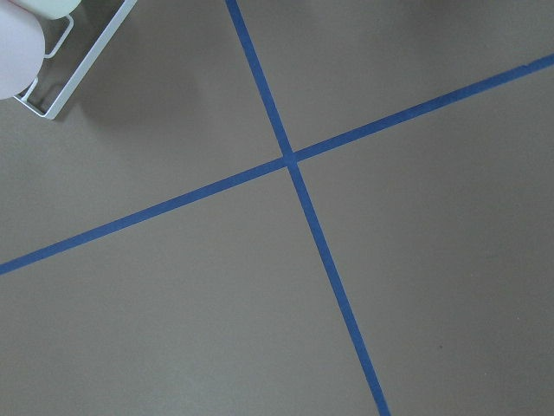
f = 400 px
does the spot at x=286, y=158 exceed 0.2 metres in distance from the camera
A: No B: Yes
B
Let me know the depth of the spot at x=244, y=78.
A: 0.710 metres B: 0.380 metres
B
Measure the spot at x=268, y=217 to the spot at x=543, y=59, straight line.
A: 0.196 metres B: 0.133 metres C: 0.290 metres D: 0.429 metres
C
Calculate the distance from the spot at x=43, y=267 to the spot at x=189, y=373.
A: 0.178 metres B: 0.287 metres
A
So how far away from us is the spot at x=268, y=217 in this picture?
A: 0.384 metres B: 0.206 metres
A
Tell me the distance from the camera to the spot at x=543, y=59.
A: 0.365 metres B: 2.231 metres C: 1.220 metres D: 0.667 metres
A
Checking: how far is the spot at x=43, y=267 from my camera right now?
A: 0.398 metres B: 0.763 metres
A
